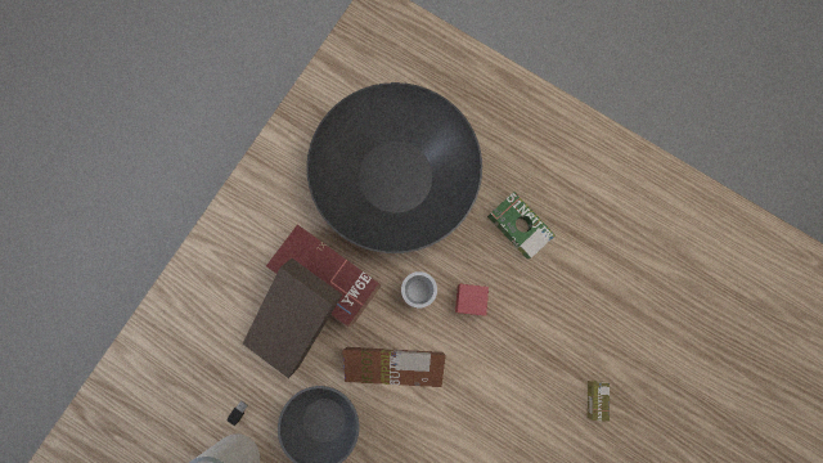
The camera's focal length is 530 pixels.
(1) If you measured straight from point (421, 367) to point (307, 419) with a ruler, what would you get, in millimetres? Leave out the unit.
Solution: 176
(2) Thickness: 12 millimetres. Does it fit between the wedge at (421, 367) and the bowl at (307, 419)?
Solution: yes
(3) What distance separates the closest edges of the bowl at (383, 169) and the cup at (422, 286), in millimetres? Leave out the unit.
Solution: 29
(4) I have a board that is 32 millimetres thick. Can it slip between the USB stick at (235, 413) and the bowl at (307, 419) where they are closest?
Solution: yes
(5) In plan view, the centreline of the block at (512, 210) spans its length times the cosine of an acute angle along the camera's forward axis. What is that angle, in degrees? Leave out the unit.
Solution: 43
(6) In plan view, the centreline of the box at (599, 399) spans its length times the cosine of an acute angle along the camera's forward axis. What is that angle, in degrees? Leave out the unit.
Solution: 2
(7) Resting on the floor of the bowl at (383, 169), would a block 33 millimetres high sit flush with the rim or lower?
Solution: yes
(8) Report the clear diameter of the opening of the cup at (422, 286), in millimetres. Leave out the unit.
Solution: 39
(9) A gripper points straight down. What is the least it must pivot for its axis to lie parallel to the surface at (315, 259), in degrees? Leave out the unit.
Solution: 90
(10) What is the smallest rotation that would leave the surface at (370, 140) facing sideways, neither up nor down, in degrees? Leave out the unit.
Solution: 54
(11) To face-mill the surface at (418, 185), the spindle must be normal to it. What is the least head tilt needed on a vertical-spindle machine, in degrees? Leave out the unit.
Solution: 0
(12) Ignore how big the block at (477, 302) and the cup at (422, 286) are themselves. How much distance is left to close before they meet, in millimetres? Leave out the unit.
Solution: 32
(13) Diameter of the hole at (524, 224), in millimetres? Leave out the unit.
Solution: 24
